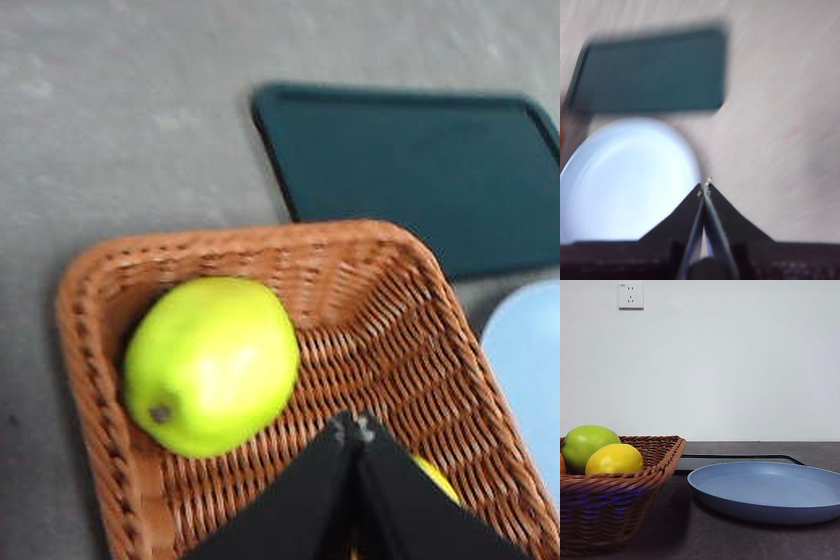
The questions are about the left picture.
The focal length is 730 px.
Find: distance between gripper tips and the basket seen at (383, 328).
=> 28.3 centimetres in a straight line.
